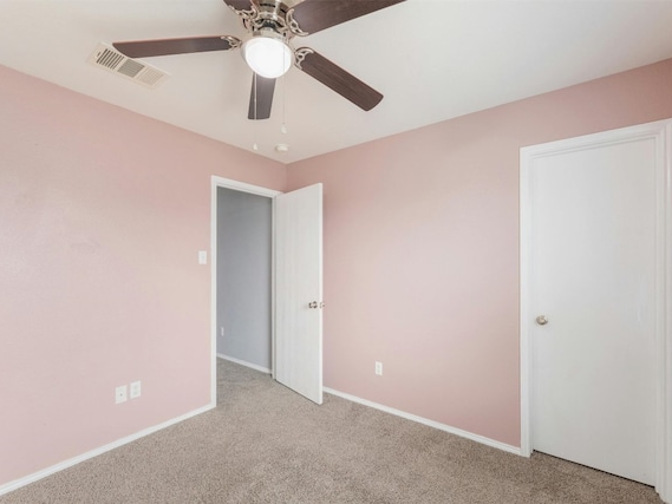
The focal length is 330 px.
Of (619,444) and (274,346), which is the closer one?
(619,444)

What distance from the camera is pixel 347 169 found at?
3088mm

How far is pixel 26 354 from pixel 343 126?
8.42ft

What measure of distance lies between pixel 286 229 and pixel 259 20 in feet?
7.20

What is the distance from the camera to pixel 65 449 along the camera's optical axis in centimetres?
203

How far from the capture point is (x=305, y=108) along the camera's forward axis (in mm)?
2319

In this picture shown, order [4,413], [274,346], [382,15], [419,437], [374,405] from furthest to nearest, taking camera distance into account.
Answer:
[274,346], [374,405], [419,437], [4,413], [382,15]

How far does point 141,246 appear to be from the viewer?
241 cm

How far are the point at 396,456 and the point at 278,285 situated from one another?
1885 mm

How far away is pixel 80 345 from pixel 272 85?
2.02m

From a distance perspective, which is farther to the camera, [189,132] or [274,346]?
[274,346]

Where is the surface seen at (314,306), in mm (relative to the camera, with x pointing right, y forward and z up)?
(-191, 2944, -490)

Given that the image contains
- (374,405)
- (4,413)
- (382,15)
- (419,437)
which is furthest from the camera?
(374,405)

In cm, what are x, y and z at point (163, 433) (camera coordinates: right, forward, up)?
(-128, 242, -135)

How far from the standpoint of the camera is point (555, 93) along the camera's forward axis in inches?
81.6

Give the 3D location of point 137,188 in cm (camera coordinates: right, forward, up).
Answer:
(-146, 240, 47)

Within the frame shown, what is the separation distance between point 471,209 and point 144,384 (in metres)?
2.72

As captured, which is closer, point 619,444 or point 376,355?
point 619,444

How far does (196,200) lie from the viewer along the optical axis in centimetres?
274

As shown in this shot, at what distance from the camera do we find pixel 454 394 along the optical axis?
2436 millimetres

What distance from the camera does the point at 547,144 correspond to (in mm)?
2091

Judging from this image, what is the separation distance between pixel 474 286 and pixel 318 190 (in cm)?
152

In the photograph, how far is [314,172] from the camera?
3.35m
